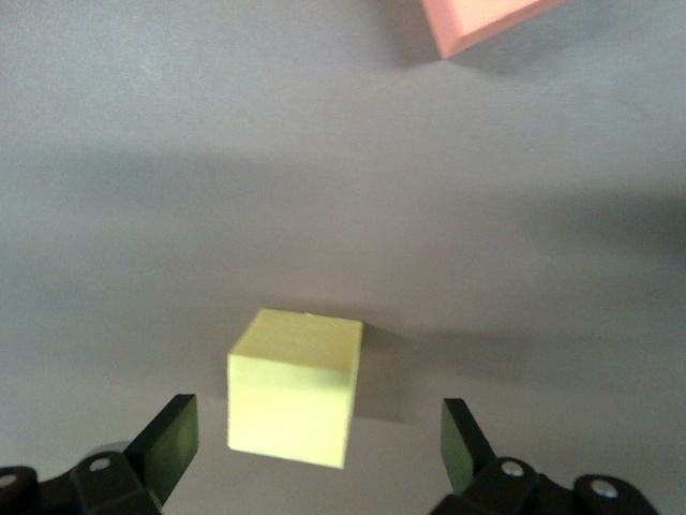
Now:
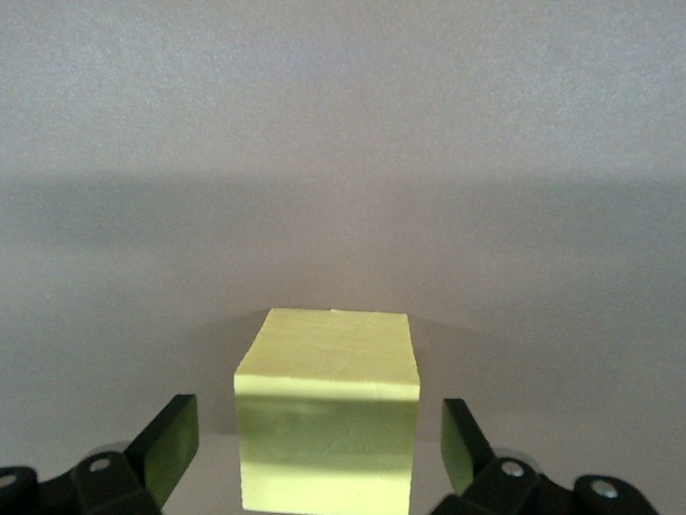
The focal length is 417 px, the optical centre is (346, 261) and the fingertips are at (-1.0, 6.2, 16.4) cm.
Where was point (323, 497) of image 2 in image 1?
[282, 445]
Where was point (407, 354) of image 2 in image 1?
[353, 351]
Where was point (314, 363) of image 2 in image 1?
[285, 352]
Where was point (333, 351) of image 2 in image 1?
[300, 345]
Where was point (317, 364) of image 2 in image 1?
[287, 353]
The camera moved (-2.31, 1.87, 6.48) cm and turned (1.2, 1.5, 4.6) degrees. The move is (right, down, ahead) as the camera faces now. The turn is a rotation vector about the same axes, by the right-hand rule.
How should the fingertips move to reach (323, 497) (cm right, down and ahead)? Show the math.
In image 1: (282, 445)
Lens distortion: small
Corrected for the turn = (282, 445) rotated by (-1.2, -1.5, -4.6) degrees = (286, 461)
Parallax in x = 286 - 323 = -37 px
Pixels from centre = 286 - 346 = -60 px
Depth = (focal length × move right - pixels from centre × move ahead) / parallax = (417 × (-2.31) - (-60) × 6.48) / (-37) = (-963.27 - (-388.8)) / (-37) = -574.47 / (-37) = 15.5 cm
Right of the camera = (x - centre x) × depth / focal length = (323 - 346) × 15.5 / 417 = -0.9 cm
Down from the camera = (y - centre y) × depth / focal length = (497 - 261) × 15.5 / 417 = 8.8 cm
From the fingertips = (right, down, depth) - fingertips = (-0.9, 8.8, 15.5) - (-1.0, 6.2, 16.4) = (0.1, 2.6, -0.9) cm
Between the fingers? no
